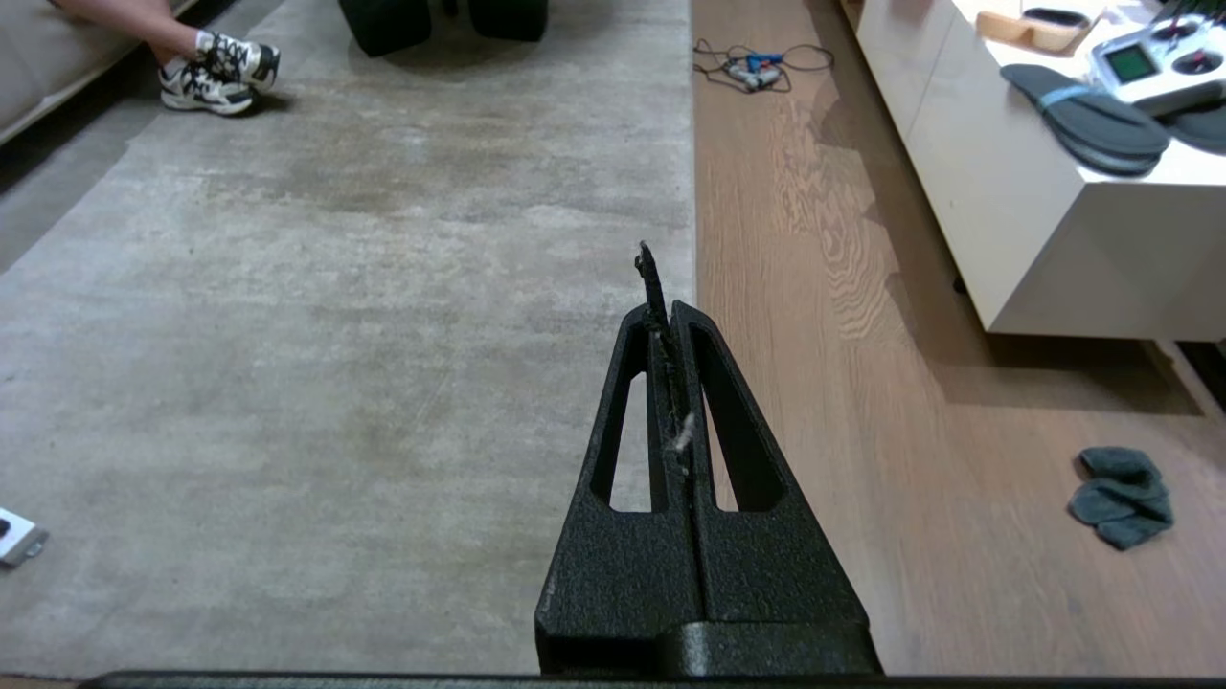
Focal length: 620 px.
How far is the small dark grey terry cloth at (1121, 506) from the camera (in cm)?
87.2
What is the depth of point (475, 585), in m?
0.86
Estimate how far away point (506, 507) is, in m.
0.94
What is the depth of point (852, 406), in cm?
105.4
